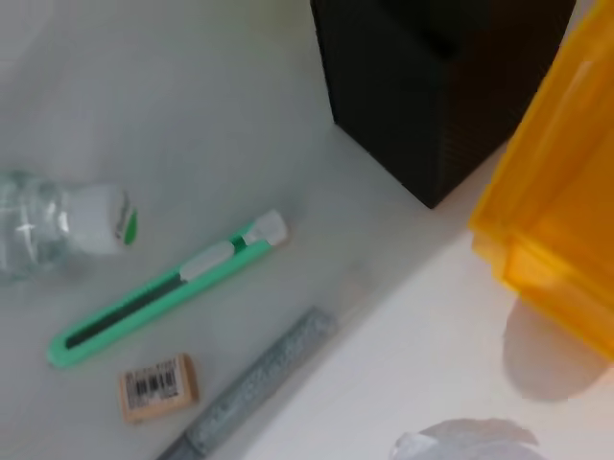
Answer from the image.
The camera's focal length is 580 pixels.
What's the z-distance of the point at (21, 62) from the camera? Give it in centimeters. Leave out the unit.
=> 34.4
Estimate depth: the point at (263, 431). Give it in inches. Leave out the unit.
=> 9.9
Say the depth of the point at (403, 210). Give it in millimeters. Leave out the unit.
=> 279
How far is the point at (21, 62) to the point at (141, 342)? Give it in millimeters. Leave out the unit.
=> 189
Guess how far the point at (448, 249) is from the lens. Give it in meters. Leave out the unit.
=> 0.269
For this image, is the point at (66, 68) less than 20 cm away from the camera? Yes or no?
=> no
